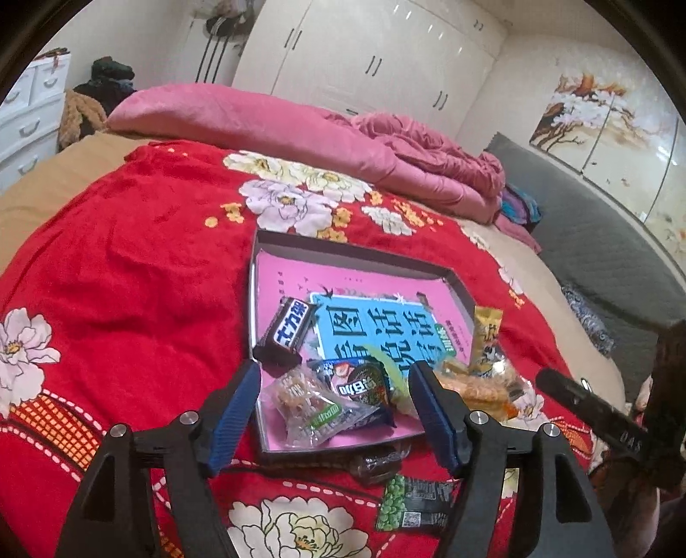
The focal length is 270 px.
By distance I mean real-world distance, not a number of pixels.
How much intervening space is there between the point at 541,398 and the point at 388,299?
0.942 ft

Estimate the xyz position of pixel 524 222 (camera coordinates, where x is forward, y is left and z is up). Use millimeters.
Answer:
(1335, -1117, 363)

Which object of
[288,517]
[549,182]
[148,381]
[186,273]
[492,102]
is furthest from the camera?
[492,102]

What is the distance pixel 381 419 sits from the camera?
0.612ft

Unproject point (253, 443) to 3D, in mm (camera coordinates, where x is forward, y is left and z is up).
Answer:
(149, 61, -111)

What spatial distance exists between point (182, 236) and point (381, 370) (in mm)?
252

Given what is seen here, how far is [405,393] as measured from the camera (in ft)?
0.644

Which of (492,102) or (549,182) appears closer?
(549,182)

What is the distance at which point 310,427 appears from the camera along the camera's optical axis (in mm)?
136

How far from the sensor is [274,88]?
6.414ft

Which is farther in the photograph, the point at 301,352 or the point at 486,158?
the point at 486,158

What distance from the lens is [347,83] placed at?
2047 mm

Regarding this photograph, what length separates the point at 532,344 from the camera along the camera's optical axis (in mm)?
389

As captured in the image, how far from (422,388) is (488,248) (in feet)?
2.230

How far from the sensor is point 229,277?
24.5cm

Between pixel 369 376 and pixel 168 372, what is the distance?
159mm

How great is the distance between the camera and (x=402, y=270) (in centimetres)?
37.5

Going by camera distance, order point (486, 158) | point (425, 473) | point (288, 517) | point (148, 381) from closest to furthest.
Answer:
point (288, 517) → point (148, 381) → point (425, 473) → point (486, 158)

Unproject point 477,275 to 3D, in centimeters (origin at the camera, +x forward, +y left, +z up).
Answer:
(47.7, -26.3, 0.9)

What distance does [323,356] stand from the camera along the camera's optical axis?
0.230 m

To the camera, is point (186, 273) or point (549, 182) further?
point (549, 182)

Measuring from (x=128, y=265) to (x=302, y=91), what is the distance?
2545 millimetres

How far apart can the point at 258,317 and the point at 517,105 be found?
2832 mm
